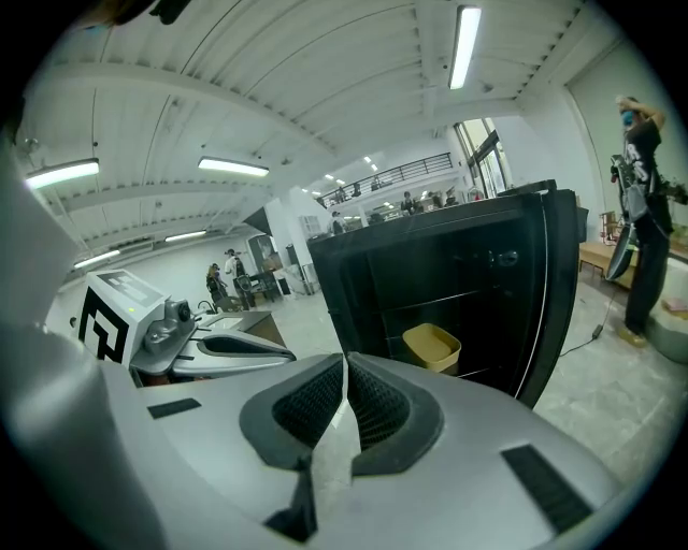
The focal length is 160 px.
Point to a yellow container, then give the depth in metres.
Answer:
[432, 347], 0.428 metres

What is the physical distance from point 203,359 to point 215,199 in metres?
4.295

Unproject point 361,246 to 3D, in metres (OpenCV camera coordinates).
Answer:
(0.023, -0.038, 0.223)

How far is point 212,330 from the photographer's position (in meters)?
0.151

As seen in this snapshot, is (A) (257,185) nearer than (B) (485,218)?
No

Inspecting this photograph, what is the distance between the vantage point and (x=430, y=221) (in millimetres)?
196

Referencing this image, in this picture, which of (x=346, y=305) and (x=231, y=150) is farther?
(x=231, y=150)

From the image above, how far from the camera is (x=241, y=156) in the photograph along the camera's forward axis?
200.6 cm

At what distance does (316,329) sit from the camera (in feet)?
7.072

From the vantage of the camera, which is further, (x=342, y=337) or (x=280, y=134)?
(x=280, y=134)

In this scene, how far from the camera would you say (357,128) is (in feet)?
7.328

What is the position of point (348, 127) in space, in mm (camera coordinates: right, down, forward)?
(58, -2451, 2163)

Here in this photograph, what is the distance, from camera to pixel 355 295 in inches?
10.89

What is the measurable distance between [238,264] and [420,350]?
13.954 ft

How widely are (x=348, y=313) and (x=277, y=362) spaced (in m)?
0.144

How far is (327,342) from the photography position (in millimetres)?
1778

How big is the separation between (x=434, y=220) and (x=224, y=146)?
2894 millimetres

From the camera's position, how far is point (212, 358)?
109mm
